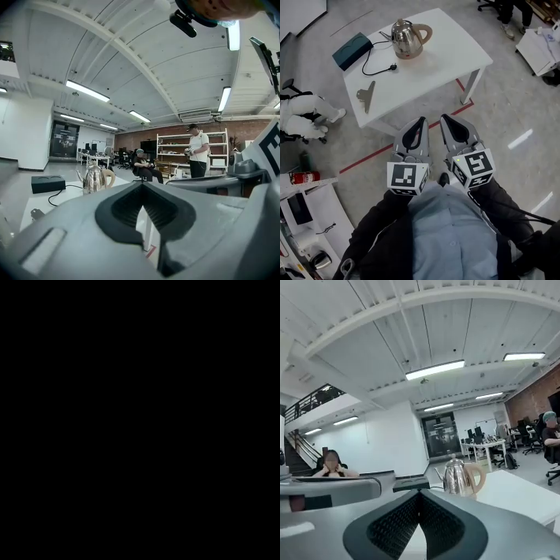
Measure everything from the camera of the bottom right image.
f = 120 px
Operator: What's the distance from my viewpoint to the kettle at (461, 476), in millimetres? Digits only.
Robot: 481
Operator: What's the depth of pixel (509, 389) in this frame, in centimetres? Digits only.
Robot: 435.1
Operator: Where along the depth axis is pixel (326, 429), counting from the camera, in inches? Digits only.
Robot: 188.8
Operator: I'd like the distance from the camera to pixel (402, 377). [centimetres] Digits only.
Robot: 302.1
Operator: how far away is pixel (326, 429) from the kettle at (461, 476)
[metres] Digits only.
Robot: 6.291
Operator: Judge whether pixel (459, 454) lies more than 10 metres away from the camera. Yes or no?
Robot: no
